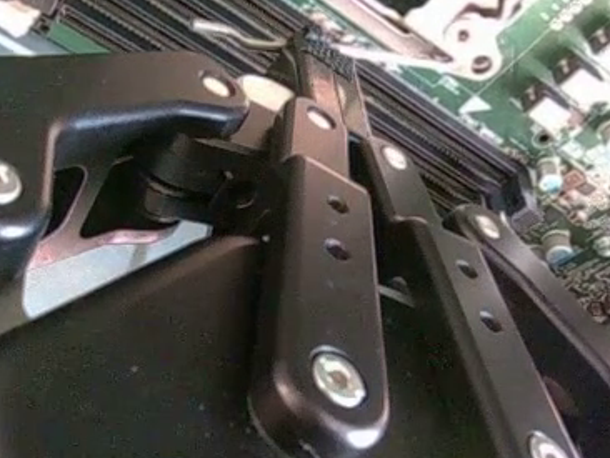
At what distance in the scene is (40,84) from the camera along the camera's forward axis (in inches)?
3.82

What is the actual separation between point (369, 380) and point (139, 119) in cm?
5.8

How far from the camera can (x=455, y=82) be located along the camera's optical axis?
0.17 metres

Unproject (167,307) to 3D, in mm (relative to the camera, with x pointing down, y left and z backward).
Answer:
(10, 17, -79)

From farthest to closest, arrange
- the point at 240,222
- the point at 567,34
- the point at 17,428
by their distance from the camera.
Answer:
the point at 567,34, the point at 240,222, the point at 17,428

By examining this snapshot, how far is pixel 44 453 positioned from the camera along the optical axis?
57 millimetres

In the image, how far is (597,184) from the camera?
184mm

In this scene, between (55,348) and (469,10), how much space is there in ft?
0.40

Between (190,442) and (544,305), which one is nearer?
(190,442)

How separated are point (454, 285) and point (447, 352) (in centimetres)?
1.2

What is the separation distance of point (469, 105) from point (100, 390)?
0.13 metres

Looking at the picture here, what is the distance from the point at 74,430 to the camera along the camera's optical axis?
0.06 meters

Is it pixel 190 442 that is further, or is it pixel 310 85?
pixel 310 85

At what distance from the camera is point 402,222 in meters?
0.12

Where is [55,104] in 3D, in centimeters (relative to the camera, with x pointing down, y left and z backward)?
(-1.8, 3.6, -9.5)

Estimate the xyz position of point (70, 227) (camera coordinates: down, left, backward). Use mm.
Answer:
(0, 41, -112)

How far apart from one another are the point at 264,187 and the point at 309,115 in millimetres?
23

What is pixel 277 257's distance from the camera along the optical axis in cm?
9.1

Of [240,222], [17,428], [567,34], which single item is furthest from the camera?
[567,34]

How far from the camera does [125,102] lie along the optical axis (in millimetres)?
105

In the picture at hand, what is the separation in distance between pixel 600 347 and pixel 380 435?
2.20 inches

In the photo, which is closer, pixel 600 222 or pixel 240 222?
pixel 240 222

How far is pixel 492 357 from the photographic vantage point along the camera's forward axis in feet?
0.30
